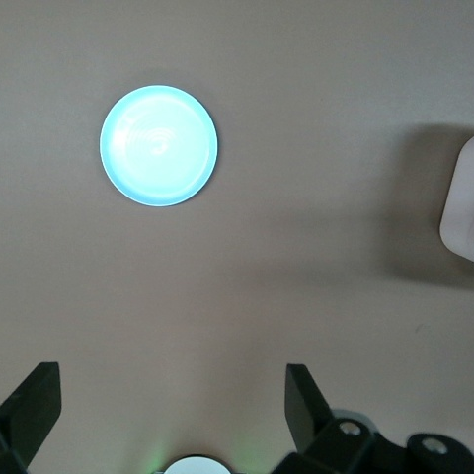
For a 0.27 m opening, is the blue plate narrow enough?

yep

